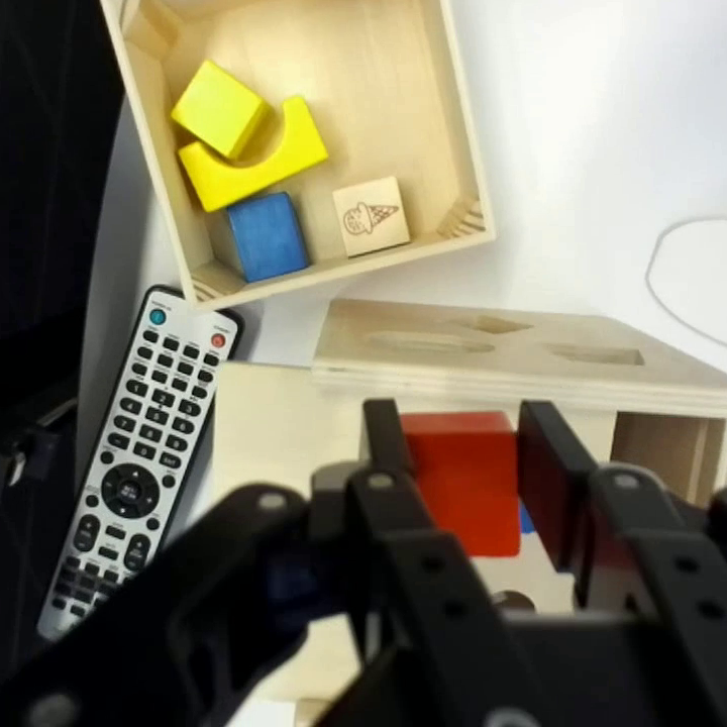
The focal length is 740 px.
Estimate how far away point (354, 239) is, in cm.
33.5
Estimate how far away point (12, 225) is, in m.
1.158
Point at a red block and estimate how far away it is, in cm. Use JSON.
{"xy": [463, 504], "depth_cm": 16.3}
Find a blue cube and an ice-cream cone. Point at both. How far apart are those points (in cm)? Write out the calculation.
Blue cube: at (268, 236), depth ≈ 34.9 cm
Ice-cream cone: at (376, 214), depth ≈ 33.2 cm
Offset in the image plane ≈ 5.0 cm
Depth offset = 34.9 − 33.2 = 1.7 cm
Straight-line distance = √(offset in the image plane² + depth offset²) = √(5.0² + 1.7²) = 5.3 cm
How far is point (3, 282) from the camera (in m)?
1.179
